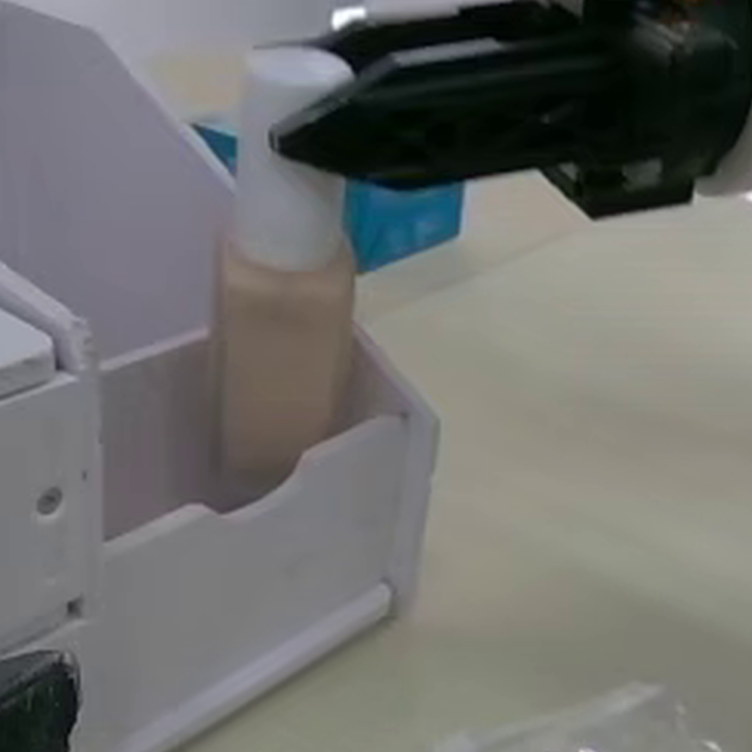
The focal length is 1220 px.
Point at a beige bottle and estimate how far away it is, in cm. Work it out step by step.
Pixel: (285, 325)
Endpoints: (220, 265), (352, 265)
Size in the image = 352 − 220 = 132 px
Physical size ≈ 3.2 cm
Distance from the camera = focal length × physical size / size in the image = 1220 × 3.2 / 132 = 29.6 cm
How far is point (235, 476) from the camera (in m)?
0.312
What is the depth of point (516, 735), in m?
0.318
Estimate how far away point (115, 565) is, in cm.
26.1
